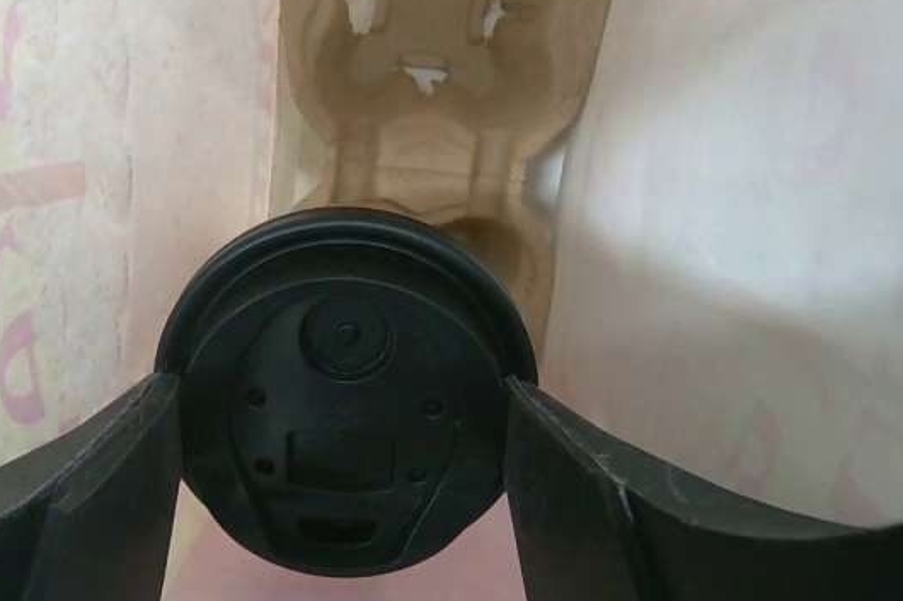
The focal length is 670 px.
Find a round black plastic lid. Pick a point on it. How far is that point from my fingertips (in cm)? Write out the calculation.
Where the fingertips would meet: pixel (344, 390), depth ≈ 14.9 cm
Round black plastic lid: pixel (345, 348), depth ≈ 14.1 cm
Forward = object depth - fingertip depth = 14.1 - 14.9 = -0.8 cm
Right of the fingertips ≈ 0.0 cm
Down from the fingertips ≈ -1.0 cm
Total distance = √(forward² + right² + down²) = √((-0.8)² + 0.0² + (-1.0)²) = 1.3 cm
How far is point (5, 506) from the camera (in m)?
0.076
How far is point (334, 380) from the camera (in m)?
0.141
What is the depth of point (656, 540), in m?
0.074
